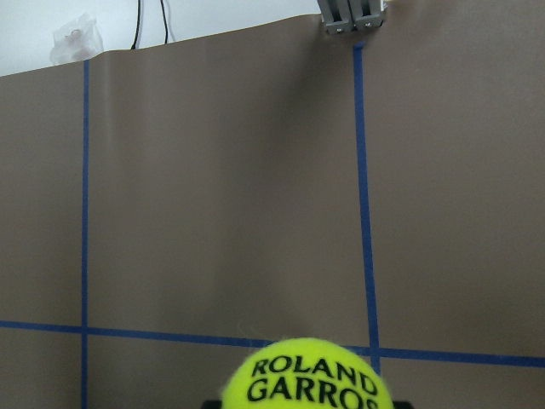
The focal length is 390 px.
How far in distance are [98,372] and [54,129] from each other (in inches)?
14.45

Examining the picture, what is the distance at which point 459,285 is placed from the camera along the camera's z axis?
412 millimetres

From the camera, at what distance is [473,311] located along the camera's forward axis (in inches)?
16.01

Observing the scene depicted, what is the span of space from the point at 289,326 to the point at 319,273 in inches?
2.88

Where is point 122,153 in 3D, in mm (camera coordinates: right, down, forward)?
(-215, -70, 561)

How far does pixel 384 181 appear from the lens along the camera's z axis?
1.455ft

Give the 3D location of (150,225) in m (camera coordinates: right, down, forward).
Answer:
(-0.168, 0.031, 0.538)

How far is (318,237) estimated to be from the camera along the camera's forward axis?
46.3 centimetres

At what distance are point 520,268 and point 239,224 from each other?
0.31m

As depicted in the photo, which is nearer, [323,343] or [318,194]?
[323,343]

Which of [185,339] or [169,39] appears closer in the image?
[185,339]

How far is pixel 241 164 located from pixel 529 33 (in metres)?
0.34

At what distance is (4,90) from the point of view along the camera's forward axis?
64.4 cm

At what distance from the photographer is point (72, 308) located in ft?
1.87

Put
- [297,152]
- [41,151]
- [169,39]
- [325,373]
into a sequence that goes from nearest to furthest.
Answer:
[325,373]
[297,152]
[41,151]
[169,39]

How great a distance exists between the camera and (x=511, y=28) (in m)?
0.41

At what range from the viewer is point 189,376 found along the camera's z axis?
0.50 m

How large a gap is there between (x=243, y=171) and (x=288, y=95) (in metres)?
0.11

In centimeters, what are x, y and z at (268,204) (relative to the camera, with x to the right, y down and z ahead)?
(-0.5, 0.2, 48.6)

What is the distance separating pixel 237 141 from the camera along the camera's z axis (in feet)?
1.66

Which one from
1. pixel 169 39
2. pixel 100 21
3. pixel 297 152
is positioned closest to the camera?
pixel 297 152

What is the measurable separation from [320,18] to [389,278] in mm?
318

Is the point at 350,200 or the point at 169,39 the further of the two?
the point at 169,39
